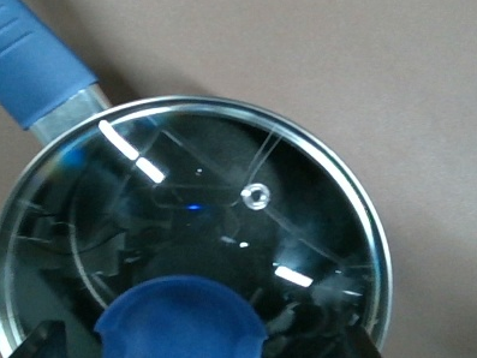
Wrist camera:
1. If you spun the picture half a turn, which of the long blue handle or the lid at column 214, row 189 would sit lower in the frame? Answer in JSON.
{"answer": "the long blue handle"}
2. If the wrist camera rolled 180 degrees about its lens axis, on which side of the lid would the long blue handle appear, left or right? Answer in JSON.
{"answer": "right"}
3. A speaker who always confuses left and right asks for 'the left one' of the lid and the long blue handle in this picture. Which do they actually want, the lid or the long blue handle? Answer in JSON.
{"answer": "the lid"}
